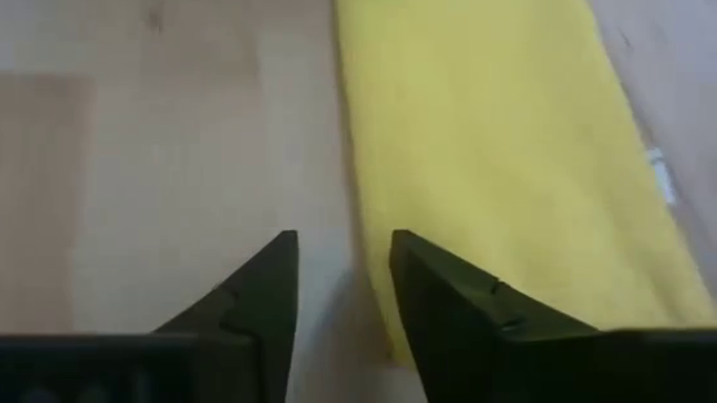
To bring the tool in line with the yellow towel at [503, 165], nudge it right.
